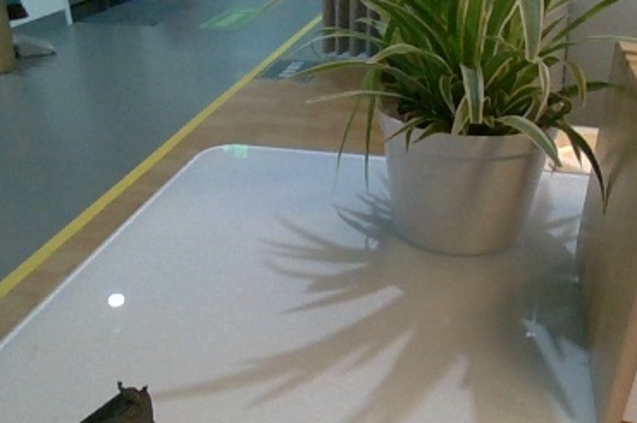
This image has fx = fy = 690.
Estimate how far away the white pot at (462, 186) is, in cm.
65.2
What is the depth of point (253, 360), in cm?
53.6
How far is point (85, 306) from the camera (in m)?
0.59
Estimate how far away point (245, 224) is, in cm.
72.6
